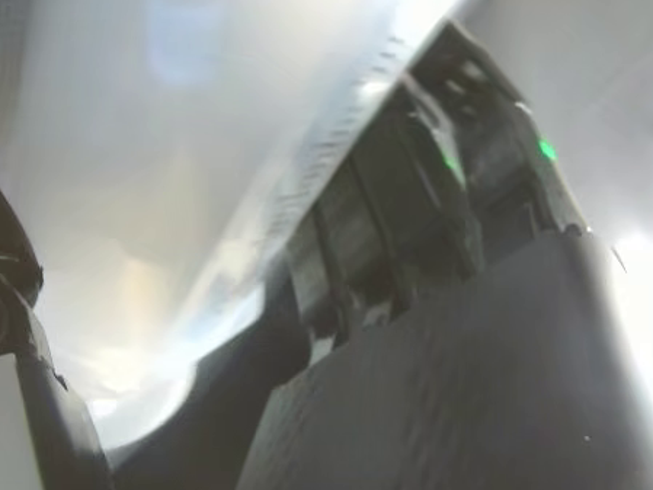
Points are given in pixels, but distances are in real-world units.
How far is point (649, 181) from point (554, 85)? 125 mm
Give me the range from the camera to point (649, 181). 406 mm
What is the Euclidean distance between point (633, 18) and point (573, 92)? 70 mm
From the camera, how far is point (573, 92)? 396 mm
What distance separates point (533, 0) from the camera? 378 mm
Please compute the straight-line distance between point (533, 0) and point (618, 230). 229 mm
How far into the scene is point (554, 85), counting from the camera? 399 mm
